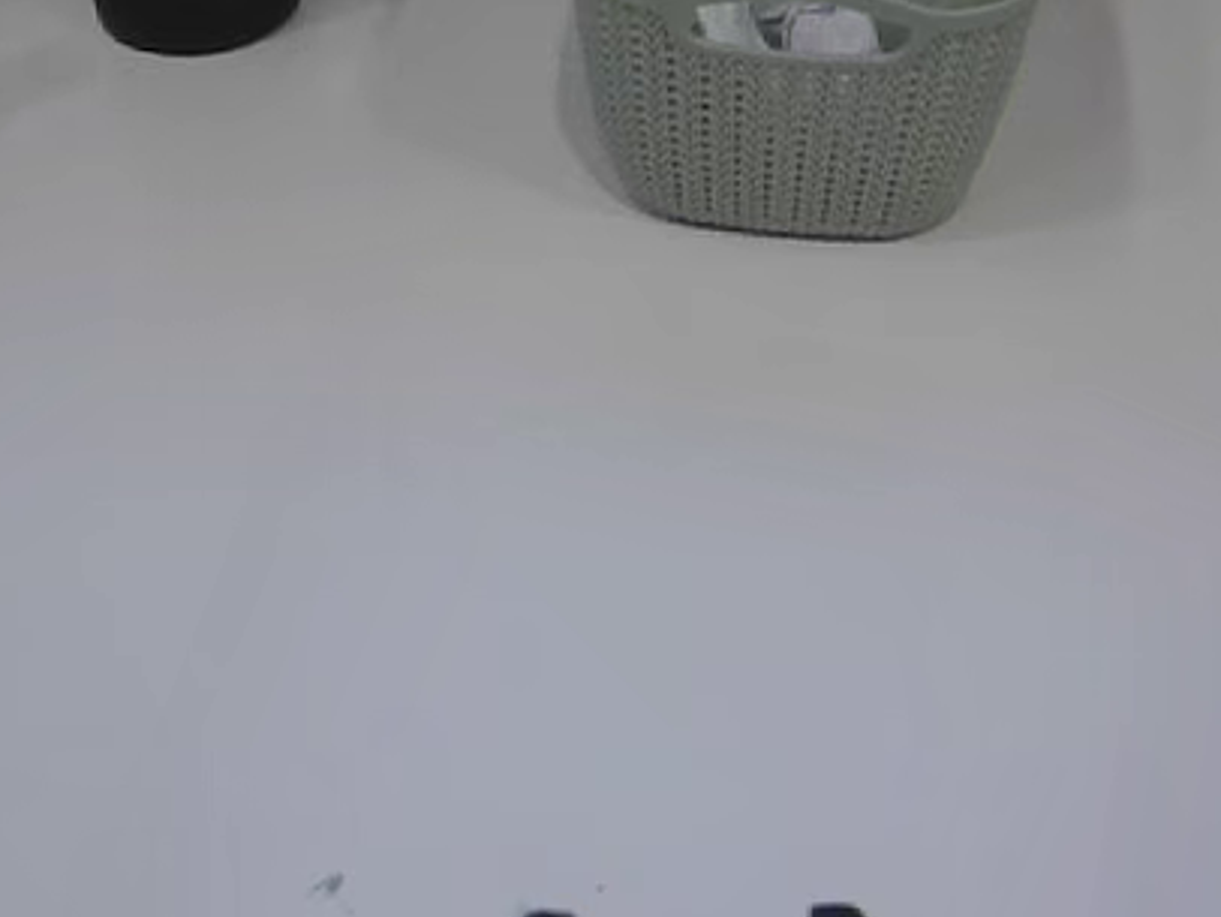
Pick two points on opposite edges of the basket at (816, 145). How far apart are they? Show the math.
Real size: about 13.2 cm
Opposite edges: (596, 109), (1002, 109)
Size in the image = 1002 - 596 = 406 px
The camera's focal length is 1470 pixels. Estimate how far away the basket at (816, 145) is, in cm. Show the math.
Depth = focal length * real size / size in the image = 1470 * 13.2 / 406 = 47.8 cm
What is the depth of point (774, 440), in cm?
45.5
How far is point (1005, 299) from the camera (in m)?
0.497
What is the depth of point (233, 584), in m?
0.417
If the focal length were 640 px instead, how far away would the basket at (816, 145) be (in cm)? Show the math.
Depth = focal length * real size / size in the image = 640 * 13.2 / 406 = 20.8 cm
